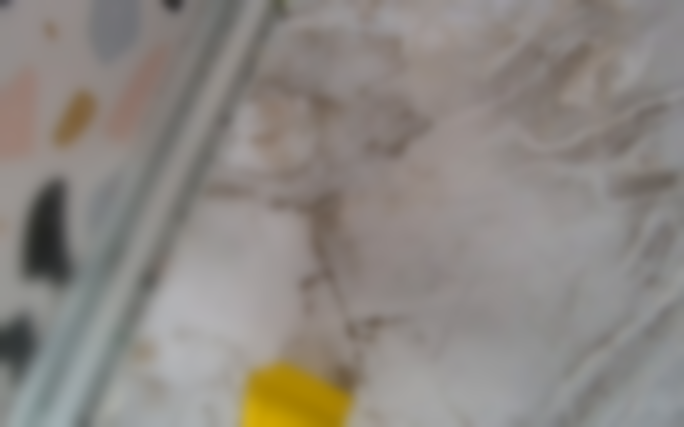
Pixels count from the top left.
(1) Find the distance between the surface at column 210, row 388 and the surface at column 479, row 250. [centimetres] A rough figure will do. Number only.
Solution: 11
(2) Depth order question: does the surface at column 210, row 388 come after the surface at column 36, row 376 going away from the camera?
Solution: No.
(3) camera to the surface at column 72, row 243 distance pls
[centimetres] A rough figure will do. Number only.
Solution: 22
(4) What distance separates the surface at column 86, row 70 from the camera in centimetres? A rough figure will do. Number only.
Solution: 19
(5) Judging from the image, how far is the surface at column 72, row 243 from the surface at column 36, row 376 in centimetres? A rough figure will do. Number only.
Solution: 7
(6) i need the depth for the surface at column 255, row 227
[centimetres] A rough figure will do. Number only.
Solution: 17
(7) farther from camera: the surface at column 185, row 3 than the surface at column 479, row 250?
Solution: Yes.
